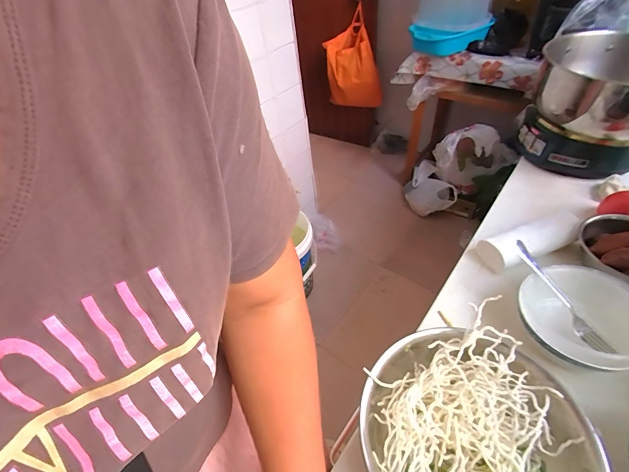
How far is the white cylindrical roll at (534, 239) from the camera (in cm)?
57.8
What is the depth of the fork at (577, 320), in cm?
46.0
